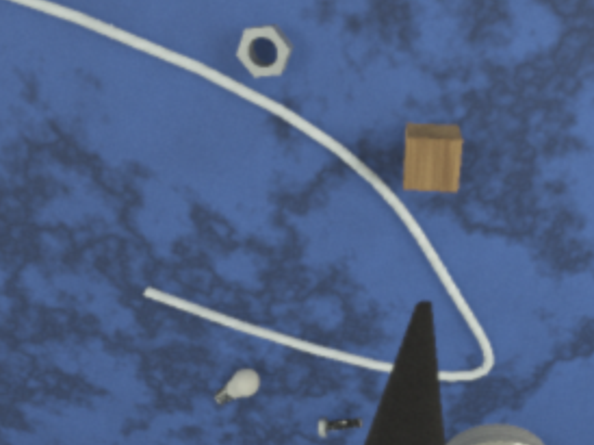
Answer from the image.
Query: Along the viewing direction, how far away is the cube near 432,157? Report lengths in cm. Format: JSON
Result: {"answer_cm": 31.3}
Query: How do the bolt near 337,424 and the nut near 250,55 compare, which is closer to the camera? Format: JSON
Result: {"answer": "nut"}
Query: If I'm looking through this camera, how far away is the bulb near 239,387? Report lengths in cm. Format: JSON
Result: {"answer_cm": 42.5}
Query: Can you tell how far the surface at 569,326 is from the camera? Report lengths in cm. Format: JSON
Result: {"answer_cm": 37.9}
